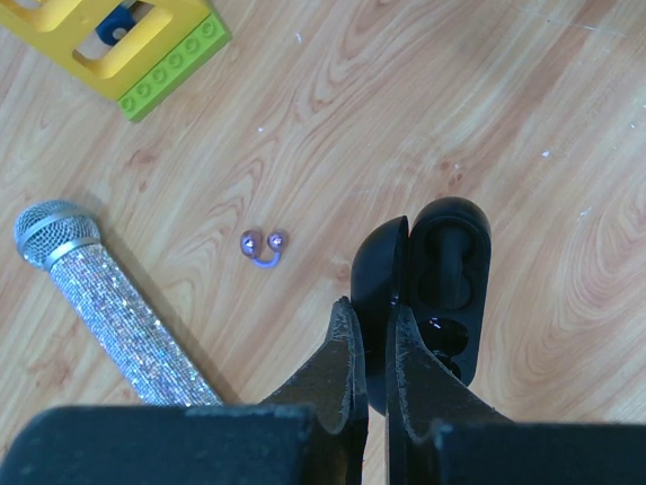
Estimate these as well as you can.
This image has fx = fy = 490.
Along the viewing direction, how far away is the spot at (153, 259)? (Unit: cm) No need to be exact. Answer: 37 centimeters
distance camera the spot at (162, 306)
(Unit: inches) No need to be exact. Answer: 15 inches
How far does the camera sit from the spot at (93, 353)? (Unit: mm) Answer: 395 millimeters
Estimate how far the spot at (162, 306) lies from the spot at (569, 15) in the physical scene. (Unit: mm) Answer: 326 millimeters
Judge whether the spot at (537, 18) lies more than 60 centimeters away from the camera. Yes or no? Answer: No
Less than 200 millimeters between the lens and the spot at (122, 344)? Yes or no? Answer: No
